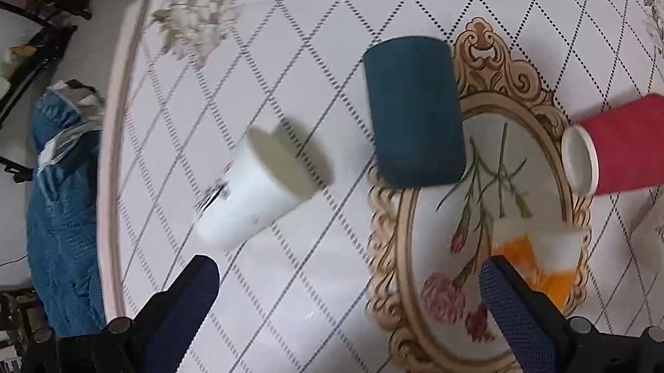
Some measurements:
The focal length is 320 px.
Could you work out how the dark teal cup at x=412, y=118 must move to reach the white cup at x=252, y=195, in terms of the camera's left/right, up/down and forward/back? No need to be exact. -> left: 11 cm, down: 5 cm and forward: 0 cm
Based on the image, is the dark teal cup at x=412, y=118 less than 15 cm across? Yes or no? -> yes
